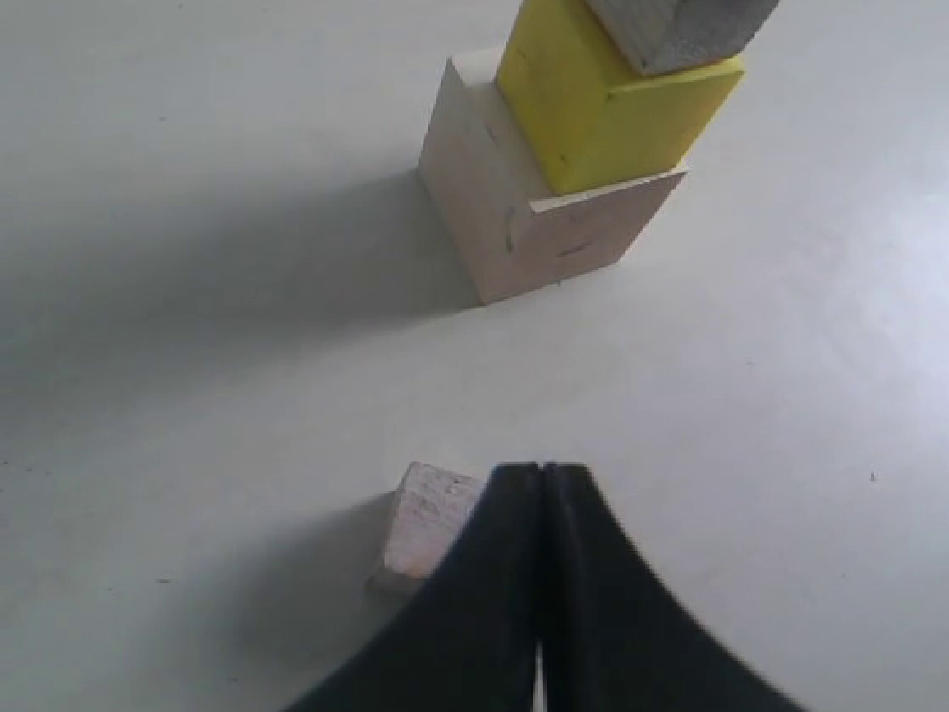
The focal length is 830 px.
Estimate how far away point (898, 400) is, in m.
0.44
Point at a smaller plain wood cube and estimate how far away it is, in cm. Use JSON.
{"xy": [435, 498], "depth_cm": 30.0}
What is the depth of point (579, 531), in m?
0.10
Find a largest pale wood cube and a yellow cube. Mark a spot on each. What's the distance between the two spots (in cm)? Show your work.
Largest pale wood cube: pixel (527, 238), depth: about 34.3 cm
Yellow cube: pixel (601, 124), depth: about 29.3 cm
Gap in the image plane: about 4.5 cm
Depth gap = 34.3 - 29.3 = 5.0 cm
Straight-line distance = sqrt(gap in the image plane^2 + depth gap^2) = sqrt(4.5^2 + 5.0^2) = 6.7 cm
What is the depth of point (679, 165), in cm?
35.4
